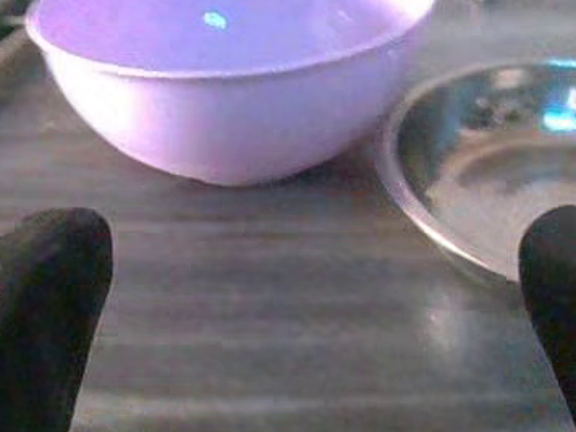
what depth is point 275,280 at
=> ~7.9 in
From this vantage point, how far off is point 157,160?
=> ~8.2 in
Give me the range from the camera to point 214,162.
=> ~7.9 in
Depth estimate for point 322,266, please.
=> ~8.1 in
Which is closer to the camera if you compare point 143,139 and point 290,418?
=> point 290,418
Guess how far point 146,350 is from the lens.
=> ~7.2 in
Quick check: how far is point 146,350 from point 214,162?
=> ~2.3 in
